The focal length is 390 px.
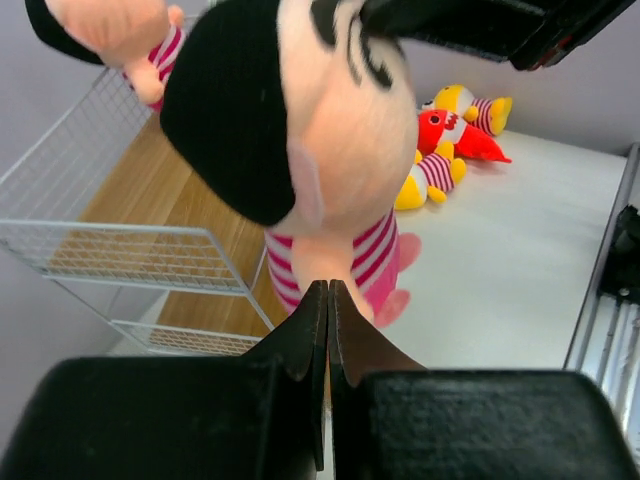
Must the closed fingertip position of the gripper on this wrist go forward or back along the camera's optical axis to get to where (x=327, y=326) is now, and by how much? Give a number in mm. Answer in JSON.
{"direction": "back", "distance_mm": 51}

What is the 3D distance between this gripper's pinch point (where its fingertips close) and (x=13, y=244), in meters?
0.302

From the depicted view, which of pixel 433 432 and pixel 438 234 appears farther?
pixel 438 234

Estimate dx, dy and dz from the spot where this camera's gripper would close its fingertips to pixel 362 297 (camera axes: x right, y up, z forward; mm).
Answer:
(15, -5, 20)

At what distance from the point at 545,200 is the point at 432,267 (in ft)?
0.935

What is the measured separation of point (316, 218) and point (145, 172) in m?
0.311

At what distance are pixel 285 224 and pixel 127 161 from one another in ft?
1.082

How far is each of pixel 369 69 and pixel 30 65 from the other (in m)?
0.571

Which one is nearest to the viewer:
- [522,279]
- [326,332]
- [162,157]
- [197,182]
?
[326,332]

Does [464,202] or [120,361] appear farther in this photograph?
[464,202]

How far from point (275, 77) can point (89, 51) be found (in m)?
0.333

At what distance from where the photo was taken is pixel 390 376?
33mm

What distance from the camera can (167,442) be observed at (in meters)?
0.030

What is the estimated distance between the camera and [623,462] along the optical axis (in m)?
0.028

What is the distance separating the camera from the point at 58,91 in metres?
0.530

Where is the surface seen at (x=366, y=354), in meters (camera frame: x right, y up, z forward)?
(0.008, -0.023, 0.079)

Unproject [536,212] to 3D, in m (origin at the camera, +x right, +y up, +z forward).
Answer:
(0.425, 0.057, 0.779)

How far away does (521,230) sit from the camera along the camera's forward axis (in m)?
0.759

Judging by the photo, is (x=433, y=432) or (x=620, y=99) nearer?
(x=433, y=432)

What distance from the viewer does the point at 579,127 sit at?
2.886 ft

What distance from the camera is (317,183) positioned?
0.389 ft

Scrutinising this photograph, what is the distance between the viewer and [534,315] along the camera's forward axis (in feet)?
2.153

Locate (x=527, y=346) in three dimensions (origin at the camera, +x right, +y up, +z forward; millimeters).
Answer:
(328, -172, 629)

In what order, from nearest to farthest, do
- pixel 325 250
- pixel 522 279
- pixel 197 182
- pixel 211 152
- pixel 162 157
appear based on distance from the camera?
pixel 211 152 < pixel 325 250 < pixel 197 182 < pixel 162 157 < pixel 522 279

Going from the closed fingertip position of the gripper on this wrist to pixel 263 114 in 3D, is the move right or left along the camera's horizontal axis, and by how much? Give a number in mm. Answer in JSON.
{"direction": "left", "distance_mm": 19}

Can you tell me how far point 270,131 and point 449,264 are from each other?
67.7cm

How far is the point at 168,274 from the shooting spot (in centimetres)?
30.0
